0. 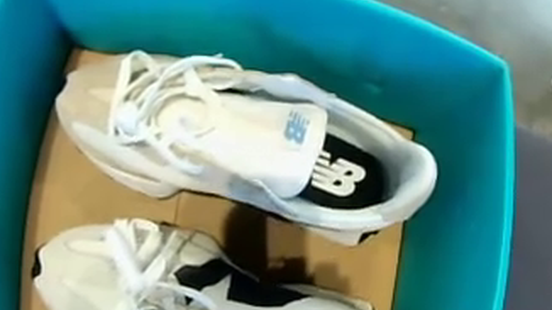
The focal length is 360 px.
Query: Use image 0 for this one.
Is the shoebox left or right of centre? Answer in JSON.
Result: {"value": "right"}
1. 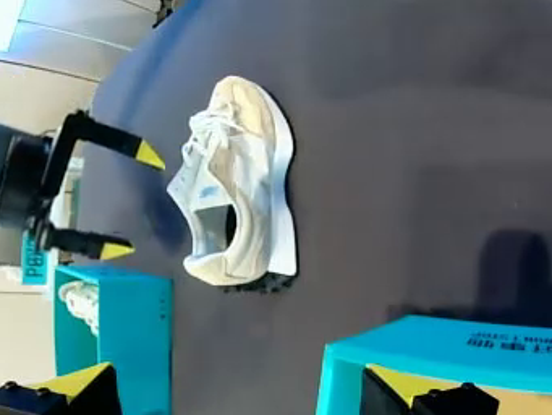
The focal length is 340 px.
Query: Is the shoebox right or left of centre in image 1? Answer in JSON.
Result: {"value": "left"}
